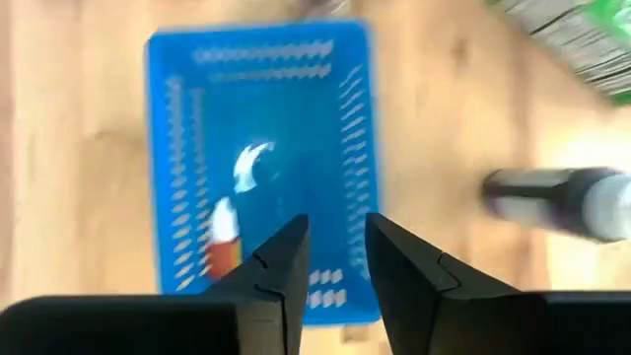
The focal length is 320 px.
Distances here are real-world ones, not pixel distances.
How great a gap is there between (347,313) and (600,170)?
13.3cm

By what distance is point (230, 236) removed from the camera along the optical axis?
0.201m

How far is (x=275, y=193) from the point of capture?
0.702 feet

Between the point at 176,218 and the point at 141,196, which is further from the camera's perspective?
the point at 141,196

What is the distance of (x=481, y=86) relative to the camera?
0.706 feet

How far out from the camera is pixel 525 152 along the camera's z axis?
21.5cm

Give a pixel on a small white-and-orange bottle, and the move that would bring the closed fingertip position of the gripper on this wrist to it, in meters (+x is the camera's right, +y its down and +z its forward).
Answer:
[222, 237], offset (-0.067, 0.020, 0.090)

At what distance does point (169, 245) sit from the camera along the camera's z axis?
0.160m

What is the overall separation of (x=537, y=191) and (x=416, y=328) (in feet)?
0.453

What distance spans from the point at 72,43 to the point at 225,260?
17.8 centimetres

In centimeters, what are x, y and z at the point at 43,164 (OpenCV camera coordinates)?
(-18.1, -0.7, 21.3)

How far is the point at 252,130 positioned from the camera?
0.700 feet

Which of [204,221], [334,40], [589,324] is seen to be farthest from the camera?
[204,221]

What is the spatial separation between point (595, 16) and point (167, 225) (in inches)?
10.10

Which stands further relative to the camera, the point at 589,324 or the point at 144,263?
the point at 144,263

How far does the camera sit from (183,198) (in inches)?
7.07

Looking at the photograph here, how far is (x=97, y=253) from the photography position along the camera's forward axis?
0.213m

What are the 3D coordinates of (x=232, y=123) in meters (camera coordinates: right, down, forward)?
(-0.054, -0.034, 0.213)
